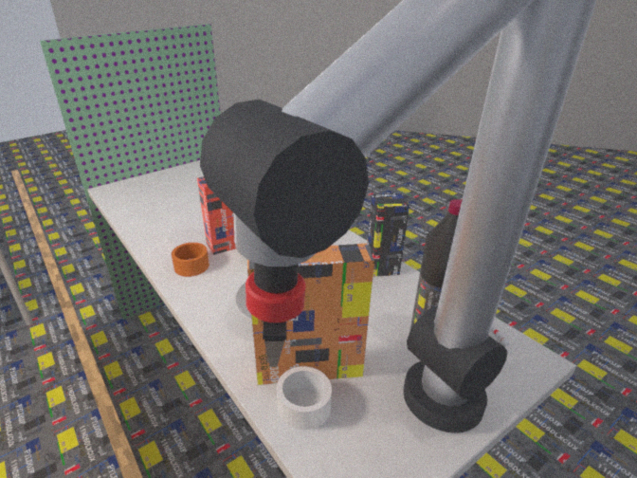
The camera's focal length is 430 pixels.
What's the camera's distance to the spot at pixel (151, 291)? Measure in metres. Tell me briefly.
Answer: The spot at pixel (151, 291) sits about 1.90m away.
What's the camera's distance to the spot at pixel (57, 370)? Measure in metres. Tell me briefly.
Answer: The spot at pixel (57, 370) sits about 1.61m away.
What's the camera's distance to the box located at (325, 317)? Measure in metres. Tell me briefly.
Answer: The box located at (325, 317) sits about 0.74m away.
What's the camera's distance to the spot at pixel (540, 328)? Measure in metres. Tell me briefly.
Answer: The spot at pixel (540, 328) sits about 1.91m away.
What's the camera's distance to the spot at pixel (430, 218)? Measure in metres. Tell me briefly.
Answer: The spot at pixel (430, 218) sits about 2.72m away.
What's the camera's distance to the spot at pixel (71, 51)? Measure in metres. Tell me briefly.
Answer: The spot at pixel (71, 51) sits about 1.33m away.
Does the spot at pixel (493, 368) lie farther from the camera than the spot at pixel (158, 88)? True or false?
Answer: false
